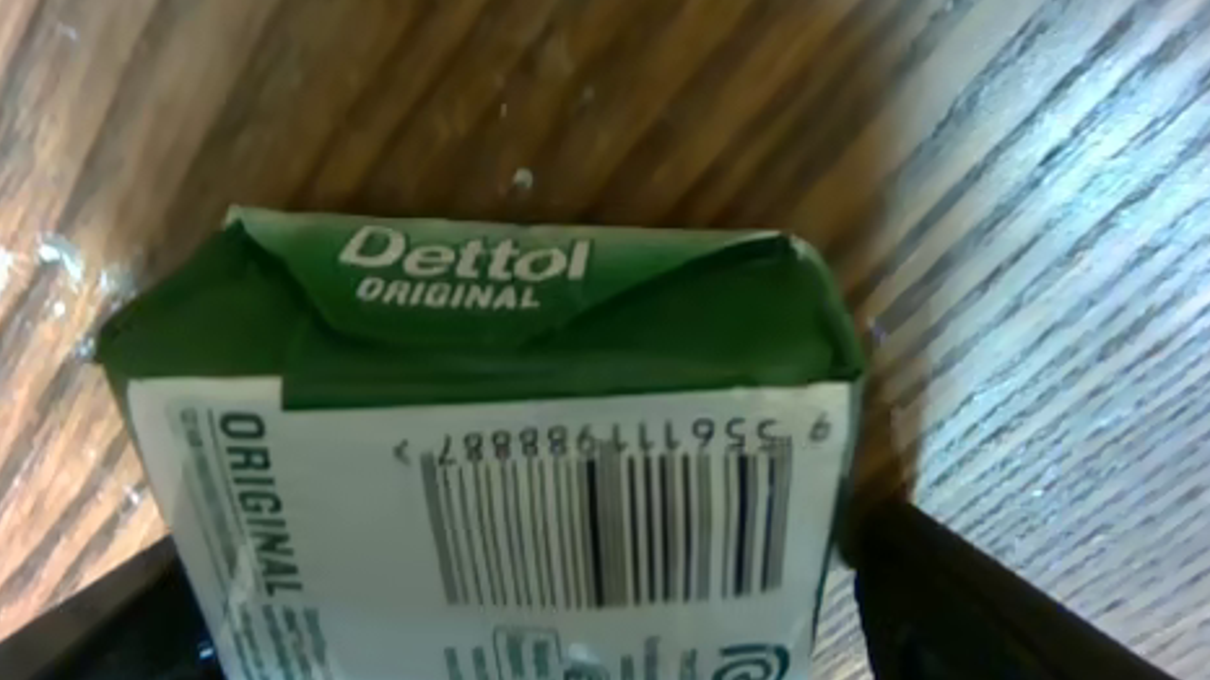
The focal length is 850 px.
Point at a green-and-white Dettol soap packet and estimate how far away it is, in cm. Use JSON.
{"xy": [492, 426], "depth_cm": 5.8}
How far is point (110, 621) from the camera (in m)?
0.068
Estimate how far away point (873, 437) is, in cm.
8.8
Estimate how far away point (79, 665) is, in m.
0.063
